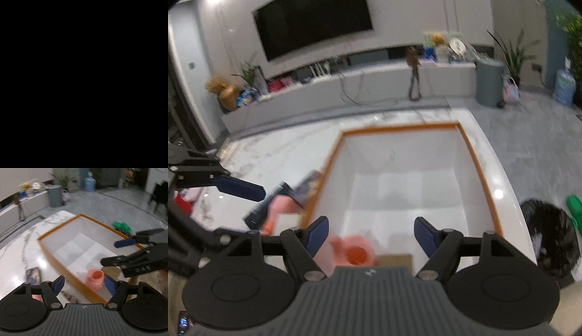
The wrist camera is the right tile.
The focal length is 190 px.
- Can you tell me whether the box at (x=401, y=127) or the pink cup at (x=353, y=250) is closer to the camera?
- The pink cup, by the look of it.
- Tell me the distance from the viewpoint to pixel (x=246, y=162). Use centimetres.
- Maybe 59.4 centimetres.
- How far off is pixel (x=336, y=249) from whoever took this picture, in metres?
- Roughly 0.235 metres from the viewpoint.
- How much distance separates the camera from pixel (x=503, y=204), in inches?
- About 11.4 inches from the camera.
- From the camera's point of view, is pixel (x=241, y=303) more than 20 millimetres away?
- Yes
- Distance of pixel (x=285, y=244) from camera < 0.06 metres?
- No
